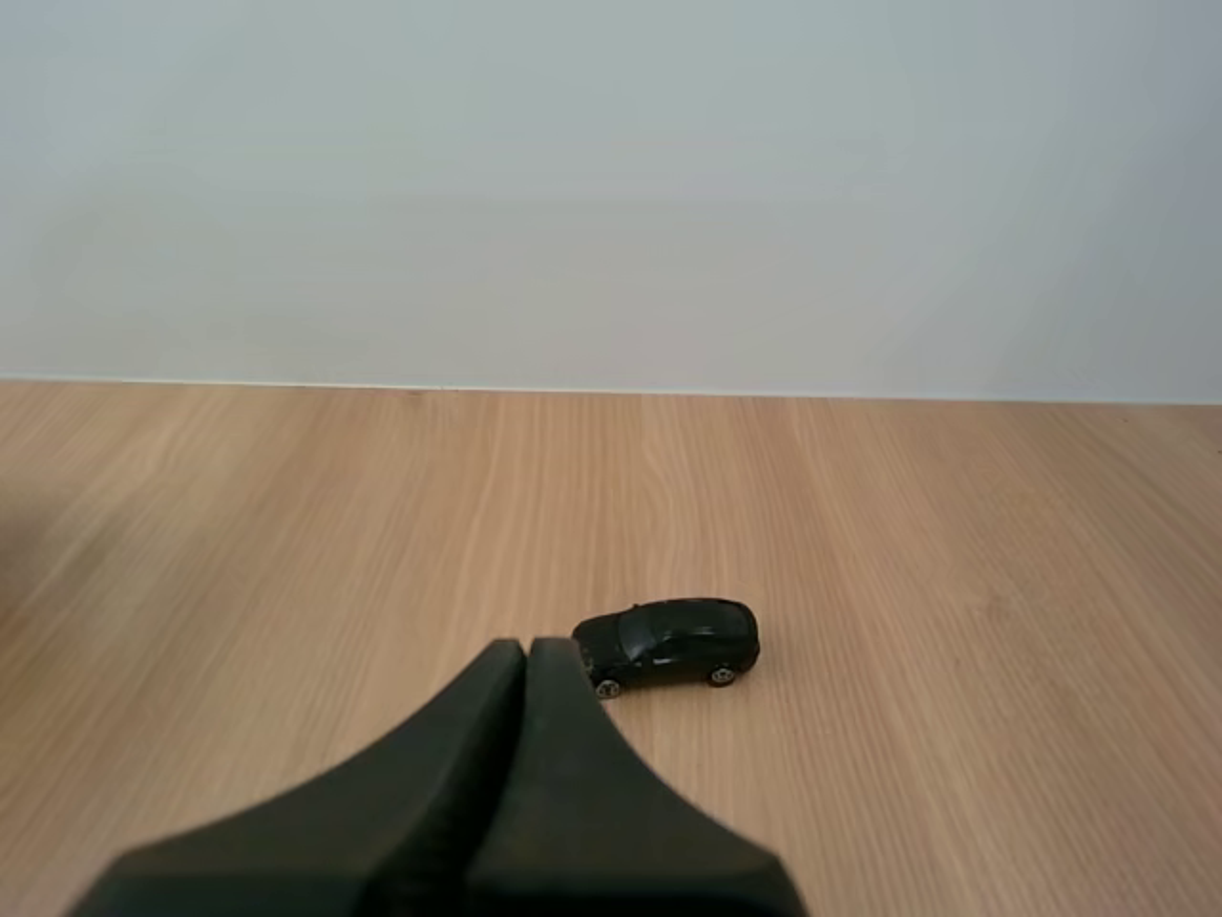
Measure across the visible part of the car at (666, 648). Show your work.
Actual size: about 2.8 cm
Edge pixels: (661, 600), (670, 682)
Size in the image = sqrt((670 - 661)^2 + (682 - 600)^2) = 82 px
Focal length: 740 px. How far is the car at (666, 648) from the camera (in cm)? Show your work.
Depth = focal length * actual size / size in the image = 740 * 2.8 / 82 = 25.3 cm
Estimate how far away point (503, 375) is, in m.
0.425
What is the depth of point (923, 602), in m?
0.300
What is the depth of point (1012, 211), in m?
0.370
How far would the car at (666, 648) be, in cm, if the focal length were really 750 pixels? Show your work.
Depth = focal length * actual size / size in the image = 750 * 2.8 / 82 = 25.6 cm
